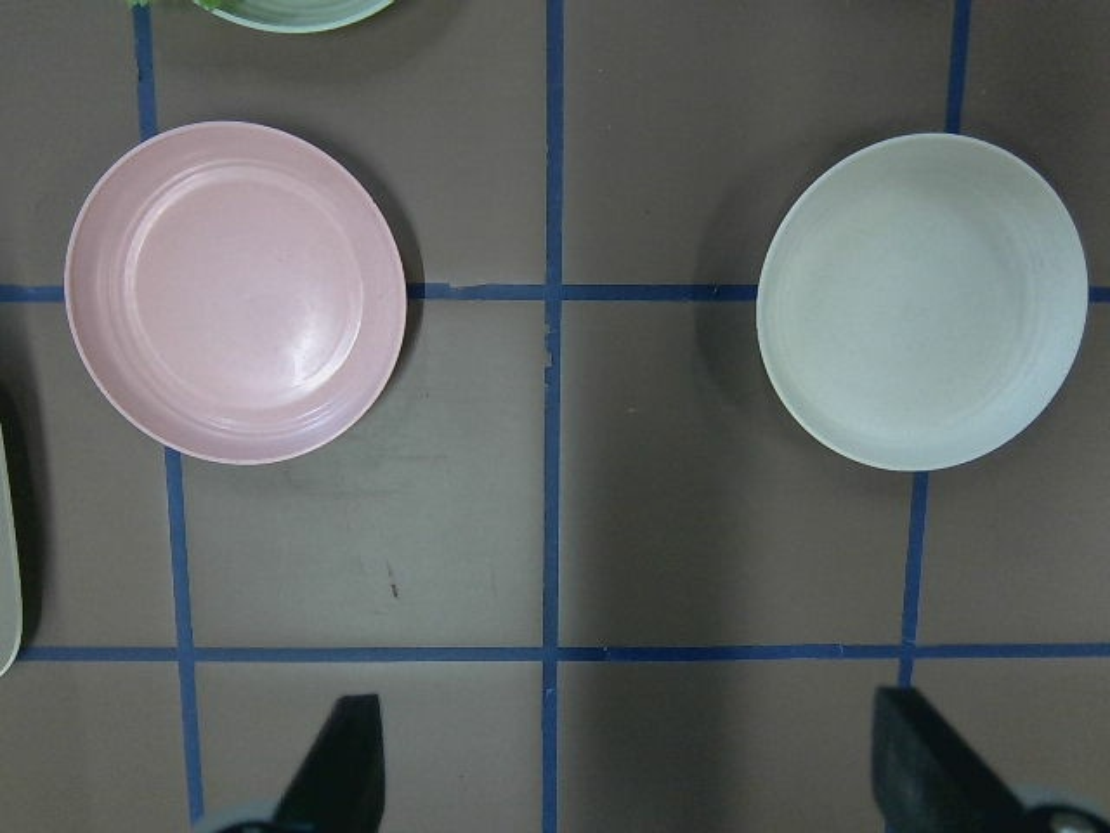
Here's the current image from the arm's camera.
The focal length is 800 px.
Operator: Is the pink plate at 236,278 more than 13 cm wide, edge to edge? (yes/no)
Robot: Yes
